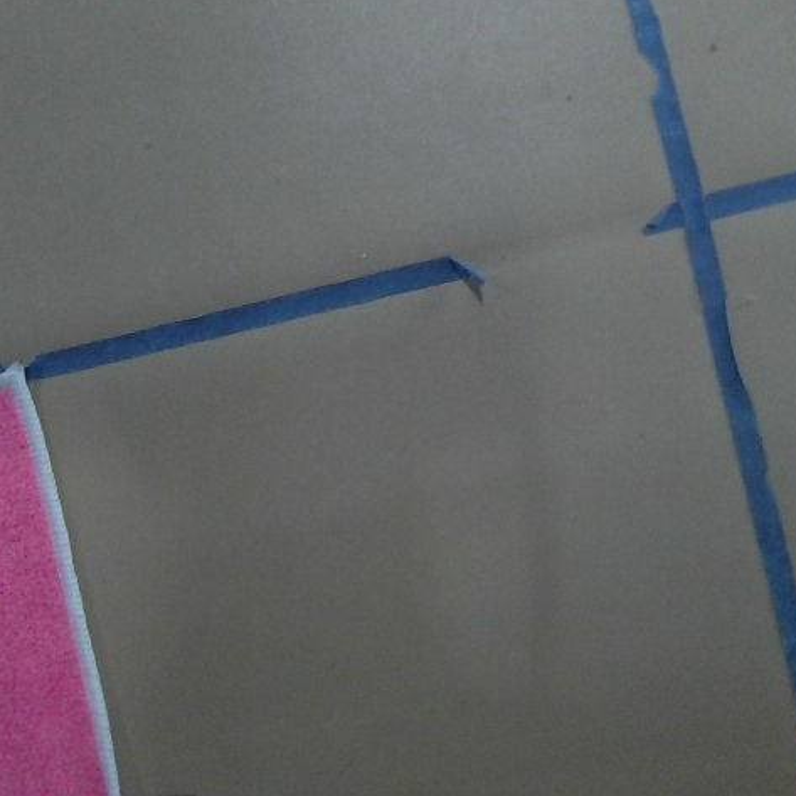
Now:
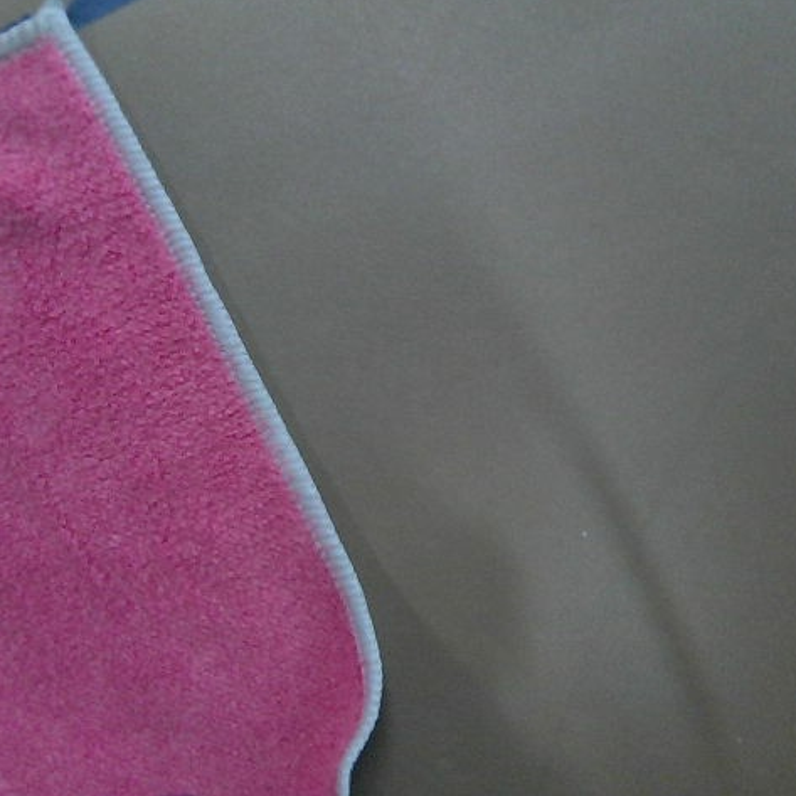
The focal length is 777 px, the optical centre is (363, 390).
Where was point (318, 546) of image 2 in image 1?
[101, 761]
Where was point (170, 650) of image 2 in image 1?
out of view
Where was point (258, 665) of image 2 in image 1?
out of view
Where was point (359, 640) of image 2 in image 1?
out of view
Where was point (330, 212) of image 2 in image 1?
[160, 547]
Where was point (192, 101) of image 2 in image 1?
[90, 451]
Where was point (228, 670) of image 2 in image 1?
out of view
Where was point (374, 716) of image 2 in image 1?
out of view
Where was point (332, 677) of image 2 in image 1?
out of view
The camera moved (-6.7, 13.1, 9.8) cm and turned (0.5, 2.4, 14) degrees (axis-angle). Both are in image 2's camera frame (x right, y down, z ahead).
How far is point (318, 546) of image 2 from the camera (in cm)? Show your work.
Match in image 1: (101, 761)
Lens distortion: small
Without the rotation = (101, 761) rotated by (-0.5, -2.4, -14) degrees = (164, 831)
Disparity in y = 831 - 546 = 285 px
Pixels from centre = 831 - 390 = 441 px
Depth = (focal length * move down - pixels from centre * move ahead) / disparity = (777 * 13.1 - 441 * 9.8) / 285 = (10178.7 - 4321.8) / 285 = 5856.9 / 285 = 20.6 cm
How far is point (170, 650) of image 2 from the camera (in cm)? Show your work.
Match in image 1: out of view, so can't triangulate
Depth by eye: about 20.6 cm
